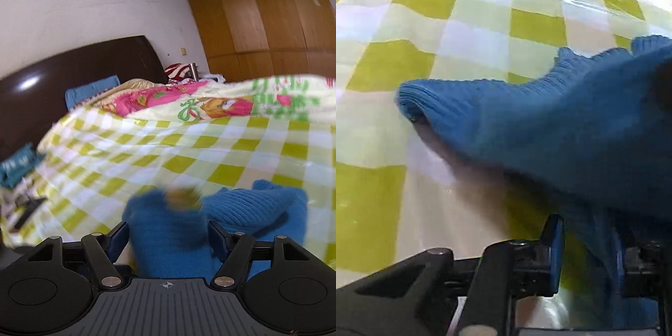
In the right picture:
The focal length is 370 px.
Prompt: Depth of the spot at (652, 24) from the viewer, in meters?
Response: Roughly 0.404m from the viewpoint.

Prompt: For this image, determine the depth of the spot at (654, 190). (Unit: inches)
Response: It's 5.2in away.

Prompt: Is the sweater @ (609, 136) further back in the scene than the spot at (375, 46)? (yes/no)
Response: no

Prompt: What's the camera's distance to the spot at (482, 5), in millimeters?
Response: The spot at (482, 5) sits about 338mm away.

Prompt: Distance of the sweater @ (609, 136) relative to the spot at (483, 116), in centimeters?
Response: Looks like 7.1cm.

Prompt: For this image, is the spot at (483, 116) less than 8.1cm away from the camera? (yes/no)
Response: no

